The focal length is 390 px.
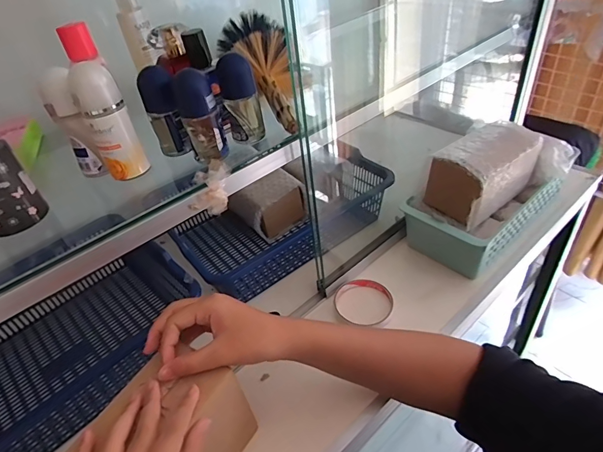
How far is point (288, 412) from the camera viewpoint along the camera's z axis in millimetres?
478

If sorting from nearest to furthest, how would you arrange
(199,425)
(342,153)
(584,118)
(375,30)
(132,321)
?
(199,425) < (132,321) < (342,153) < (584,118) < (375,30)

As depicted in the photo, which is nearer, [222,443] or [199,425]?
[199,425]

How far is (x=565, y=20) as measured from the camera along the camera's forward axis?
1.25m

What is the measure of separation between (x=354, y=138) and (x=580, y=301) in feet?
5.04

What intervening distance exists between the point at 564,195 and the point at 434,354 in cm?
49.6

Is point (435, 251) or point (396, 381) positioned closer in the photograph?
point (396, 381)

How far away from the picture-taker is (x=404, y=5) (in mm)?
1577

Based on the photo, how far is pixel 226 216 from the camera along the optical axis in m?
0.74

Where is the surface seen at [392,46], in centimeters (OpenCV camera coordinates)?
(40.8, -80.2, 175.6)

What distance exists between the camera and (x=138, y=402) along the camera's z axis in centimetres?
34.6

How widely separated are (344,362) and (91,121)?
33.0 centimetres

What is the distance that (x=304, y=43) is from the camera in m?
2.46

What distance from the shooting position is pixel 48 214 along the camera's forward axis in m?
0.37

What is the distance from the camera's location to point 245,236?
0.69m

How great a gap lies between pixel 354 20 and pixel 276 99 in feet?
5.39

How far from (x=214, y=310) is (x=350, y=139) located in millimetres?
720

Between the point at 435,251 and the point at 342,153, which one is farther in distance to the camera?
the point at 342,153

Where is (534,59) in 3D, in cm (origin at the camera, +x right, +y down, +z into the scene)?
(39.3, -28.1, 66.0)

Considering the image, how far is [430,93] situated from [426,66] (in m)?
0.17

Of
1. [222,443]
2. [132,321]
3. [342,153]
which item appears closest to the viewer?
[222,443]

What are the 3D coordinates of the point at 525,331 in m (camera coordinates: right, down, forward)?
(0.586, 0.278, 1.027)

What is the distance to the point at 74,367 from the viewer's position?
0.53m
